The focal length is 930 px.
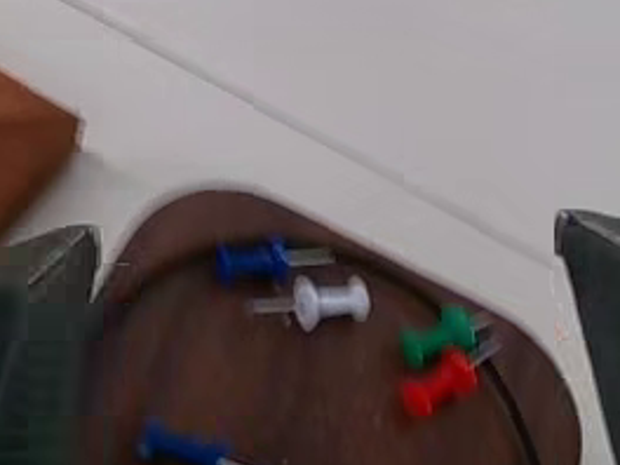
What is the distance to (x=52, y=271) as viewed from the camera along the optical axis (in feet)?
0.282

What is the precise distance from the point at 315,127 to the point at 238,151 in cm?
2.2

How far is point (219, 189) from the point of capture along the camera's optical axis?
0.601 ft

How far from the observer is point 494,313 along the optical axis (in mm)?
191

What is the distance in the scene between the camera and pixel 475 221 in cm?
21.8

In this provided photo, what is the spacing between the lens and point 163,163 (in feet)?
0.627

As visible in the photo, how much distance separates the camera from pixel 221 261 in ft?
0.573

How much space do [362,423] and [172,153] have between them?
0.068m

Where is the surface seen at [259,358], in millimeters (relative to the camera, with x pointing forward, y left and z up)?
(170, 9, -23)

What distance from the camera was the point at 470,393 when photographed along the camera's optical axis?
0.181 meters

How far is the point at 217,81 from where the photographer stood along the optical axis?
0.210 m

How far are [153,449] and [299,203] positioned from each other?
6.8 centimetres

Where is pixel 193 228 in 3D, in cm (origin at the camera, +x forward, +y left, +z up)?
(17.7, 2.2, 0.1)

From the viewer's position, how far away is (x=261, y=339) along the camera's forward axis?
172mm

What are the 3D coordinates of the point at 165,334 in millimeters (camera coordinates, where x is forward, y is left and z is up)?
(165, 26, -18)

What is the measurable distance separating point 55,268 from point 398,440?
98mm
